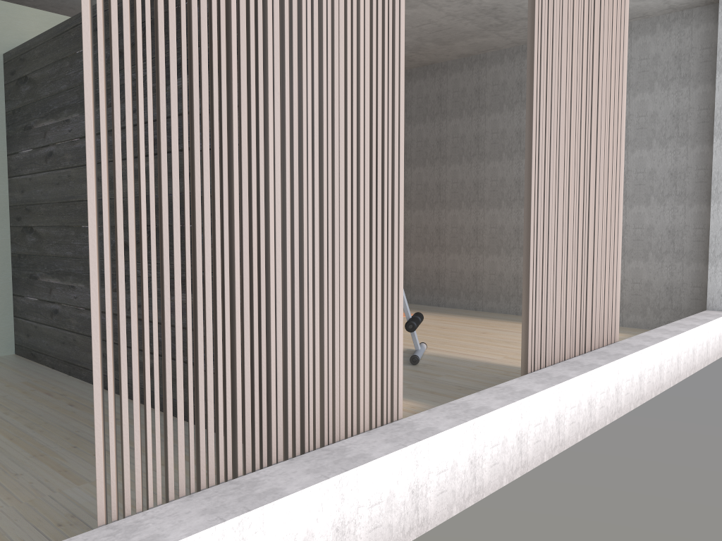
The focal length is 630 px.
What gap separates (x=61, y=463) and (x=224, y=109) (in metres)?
1.67

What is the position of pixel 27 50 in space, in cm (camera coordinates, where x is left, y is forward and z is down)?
(219, 411, -145)

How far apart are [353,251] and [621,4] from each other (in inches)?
100

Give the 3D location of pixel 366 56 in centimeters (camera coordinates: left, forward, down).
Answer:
(-2, 201, -69)

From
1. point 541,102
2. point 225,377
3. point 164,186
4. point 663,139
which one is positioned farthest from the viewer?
point 663,139

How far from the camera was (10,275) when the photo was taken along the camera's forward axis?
178 inches

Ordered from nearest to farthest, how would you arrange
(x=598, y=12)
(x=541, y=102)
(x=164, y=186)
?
(x=164, y=186), (x=541, y=102), (x=598, y=12)

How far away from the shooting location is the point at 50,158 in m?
3.94

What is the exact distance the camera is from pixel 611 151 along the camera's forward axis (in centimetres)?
351

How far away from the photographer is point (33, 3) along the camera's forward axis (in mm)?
5165

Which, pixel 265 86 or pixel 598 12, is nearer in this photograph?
pixel 265 86

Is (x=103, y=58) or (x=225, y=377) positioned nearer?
(x=103, y=58)

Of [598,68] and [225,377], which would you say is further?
[598,68]

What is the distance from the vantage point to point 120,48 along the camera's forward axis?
325cm

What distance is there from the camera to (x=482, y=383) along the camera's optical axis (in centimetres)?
372

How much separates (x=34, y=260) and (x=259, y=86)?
10.4ft

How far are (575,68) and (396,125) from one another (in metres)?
1.47

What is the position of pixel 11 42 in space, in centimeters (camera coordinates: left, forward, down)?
(249, 445, -162)

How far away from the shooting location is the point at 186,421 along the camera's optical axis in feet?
9.85

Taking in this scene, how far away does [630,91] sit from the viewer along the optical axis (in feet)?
18.5

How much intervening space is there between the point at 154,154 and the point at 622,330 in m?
4.37

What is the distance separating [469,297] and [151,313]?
4.39m

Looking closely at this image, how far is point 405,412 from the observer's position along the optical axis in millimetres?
3150
